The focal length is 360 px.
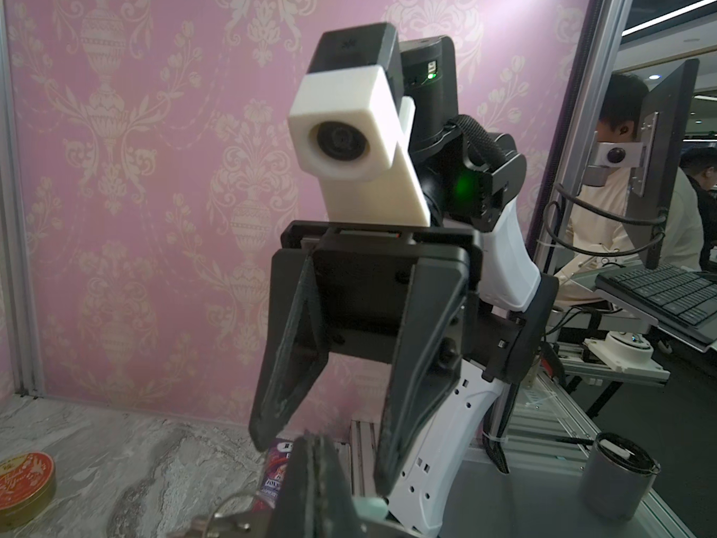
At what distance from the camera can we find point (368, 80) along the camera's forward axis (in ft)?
0.372

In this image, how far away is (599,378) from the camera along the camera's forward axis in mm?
1157

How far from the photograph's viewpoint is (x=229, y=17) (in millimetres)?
558

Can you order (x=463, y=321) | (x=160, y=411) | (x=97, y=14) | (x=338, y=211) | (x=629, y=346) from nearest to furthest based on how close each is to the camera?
(x=463, y=321) → (x=338, y=211) → (x=97, y=14) → (x=160, y=411) → (x=629, y=346)

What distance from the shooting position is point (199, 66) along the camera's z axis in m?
0.577

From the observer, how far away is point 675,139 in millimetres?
464

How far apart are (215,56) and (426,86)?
0.527 m

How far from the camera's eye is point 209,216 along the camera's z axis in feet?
2.153

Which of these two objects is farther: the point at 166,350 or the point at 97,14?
the point at 166,350

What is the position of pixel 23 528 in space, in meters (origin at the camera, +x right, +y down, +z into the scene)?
(-0.488, 0.352, 0.477)

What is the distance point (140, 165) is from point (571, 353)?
132.4 cm

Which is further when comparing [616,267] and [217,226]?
[616,267]

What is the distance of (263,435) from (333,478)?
6.3 centimetres

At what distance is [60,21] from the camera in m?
0.538

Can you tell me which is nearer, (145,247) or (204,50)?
(204,50)

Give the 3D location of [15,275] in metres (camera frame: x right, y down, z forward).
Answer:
(-0.696, 0.013, 0.640)

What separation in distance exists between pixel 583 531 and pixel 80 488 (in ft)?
2.748

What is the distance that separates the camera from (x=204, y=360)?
748 mm

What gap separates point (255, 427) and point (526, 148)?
0.665 metres

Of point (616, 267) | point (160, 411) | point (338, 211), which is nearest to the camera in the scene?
point (338, 211)

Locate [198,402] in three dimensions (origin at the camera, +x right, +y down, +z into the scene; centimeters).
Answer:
(-36.3, 27.9, 77.8)

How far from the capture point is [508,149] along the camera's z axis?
280 millimetres

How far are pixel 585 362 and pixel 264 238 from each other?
1.093 metres
